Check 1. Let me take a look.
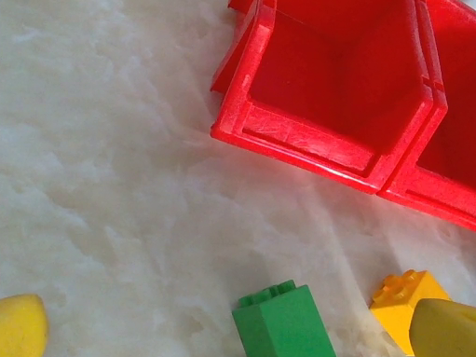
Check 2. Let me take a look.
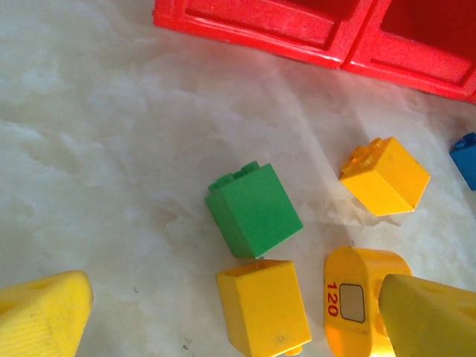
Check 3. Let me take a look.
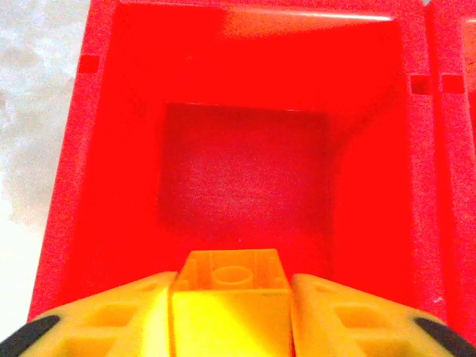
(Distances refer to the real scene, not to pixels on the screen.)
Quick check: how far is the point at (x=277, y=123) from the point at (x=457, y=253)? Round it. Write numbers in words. Eleven centimetres.
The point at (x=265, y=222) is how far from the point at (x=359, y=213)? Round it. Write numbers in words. Five centimetres.
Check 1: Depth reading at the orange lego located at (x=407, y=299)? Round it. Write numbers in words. Twenty-two centimetres.
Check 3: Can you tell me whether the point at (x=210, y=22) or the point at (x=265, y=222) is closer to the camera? The point at (x=210, y=22).
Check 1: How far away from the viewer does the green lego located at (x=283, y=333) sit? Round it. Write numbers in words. Seventeen centimetres.
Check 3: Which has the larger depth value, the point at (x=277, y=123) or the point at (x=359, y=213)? The point at (x=277, y=123).
